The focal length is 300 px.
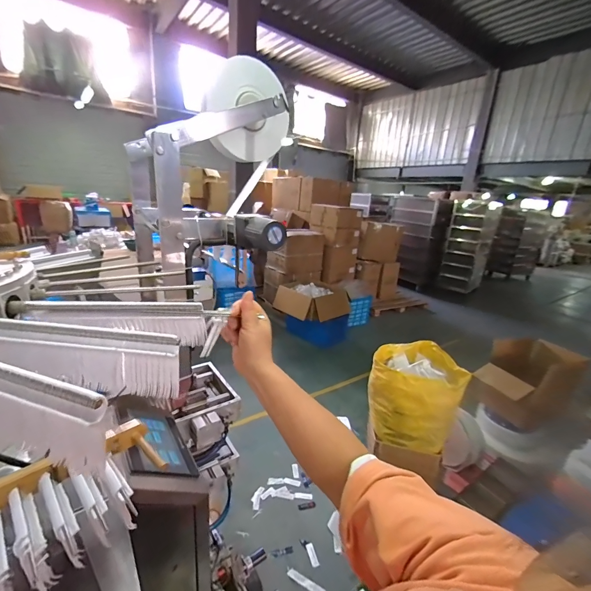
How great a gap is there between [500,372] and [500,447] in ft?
1.658

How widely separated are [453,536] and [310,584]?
1.357m

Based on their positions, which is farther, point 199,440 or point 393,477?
point 199,440

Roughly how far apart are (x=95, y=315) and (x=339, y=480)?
1.291ft

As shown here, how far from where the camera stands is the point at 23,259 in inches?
18.92

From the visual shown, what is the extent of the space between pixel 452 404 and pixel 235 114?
1210 millimetres

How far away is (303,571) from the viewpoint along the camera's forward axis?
1282 mm

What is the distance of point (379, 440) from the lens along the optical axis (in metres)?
1.237

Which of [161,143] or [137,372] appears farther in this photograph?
[161,143]

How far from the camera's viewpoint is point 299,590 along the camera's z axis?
1.190 metres

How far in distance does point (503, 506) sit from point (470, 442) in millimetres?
436

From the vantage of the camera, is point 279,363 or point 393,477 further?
point 279,363

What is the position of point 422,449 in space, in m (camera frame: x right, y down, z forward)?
(0.497, 0.605, 1.196)

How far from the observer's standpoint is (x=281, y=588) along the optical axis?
118.9 cm

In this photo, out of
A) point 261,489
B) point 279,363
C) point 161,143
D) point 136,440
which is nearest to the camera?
point 136,440

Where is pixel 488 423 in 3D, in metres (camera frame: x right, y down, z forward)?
(1.153, 0.765, 1.822)

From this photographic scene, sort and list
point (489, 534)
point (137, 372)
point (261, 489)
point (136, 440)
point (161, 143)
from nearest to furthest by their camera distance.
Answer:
point (489, 534) < point (137, 372) < point (136, 440) < point (161, 143) < point (261, 489)

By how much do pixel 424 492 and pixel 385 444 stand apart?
0.993 meters

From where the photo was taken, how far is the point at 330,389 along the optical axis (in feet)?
7.861

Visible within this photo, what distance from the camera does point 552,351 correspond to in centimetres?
174.4

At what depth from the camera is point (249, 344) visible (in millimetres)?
428

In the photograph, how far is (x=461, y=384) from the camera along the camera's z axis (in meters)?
1.213

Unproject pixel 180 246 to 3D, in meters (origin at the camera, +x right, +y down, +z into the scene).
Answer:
(-0.267, -0.113, 0.708)
